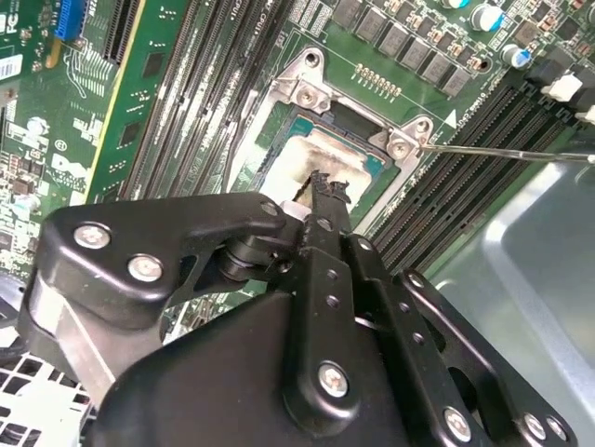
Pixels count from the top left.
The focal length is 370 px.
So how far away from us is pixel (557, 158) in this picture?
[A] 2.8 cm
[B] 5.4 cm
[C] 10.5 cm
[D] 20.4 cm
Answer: C
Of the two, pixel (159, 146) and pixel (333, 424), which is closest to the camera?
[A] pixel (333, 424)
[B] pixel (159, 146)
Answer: A
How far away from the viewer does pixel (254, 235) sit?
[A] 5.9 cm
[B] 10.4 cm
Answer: B
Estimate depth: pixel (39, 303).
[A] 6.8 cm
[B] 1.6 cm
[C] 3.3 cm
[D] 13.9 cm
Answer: A
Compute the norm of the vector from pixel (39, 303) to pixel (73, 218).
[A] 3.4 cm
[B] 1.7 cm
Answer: B
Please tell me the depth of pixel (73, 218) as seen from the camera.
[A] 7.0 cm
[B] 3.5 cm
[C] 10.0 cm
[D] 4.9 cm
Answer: A
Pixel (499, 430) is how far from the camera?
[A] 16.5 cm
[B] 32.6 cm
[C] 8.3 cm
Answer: C
